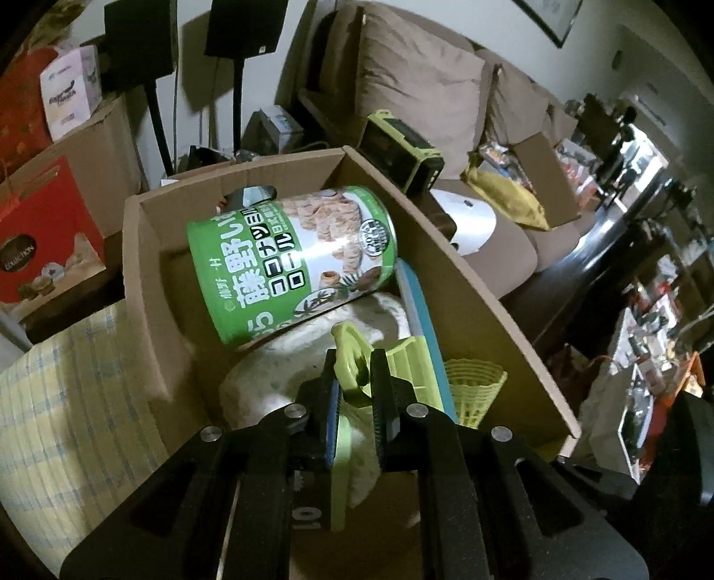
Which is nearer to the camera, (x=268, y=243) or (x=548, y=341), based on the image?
(x=268, y=243)

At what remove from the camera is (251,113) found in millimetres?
755

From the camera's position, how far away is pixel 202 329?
0.712 ft

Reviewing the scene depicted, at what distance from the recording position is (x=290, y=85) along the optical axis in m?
0.718

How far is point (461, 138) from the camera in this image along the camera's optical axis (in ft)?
2.551

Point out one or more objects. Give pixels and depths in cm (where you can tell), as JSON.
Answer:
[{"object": "white patterned pouch", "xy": [277, 379], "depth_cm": 16.5}, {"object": "yellow checked cloth", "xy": [67, 402]}, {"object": "green snack can", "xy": [290, 263], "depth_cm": 16.8}]

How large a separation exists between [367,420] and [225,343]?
0.102 m

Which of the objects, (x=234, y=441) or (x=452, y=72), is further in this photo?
(x=452, y=72)

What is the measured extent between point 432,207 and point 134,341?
0.424 m

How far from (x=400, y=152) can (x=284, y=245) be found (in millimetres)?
308

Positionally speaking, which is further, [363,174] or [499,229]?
[499,229]

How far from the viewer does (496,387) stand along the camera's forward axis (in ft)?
0.567

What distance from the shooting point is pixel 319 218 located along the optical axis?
182mm

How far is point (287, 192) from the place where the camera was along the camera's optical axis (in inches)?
10.60

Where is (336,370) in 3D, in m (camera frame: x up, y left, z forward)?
(-0.033, 0.007, 0.108)

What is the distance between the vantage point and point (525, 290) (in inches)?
50.52

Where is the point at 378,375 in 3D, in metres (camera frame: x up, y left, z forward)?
(-0.033, -0.009, 0.099)

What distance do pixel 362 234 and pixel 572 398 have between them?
3.682ft
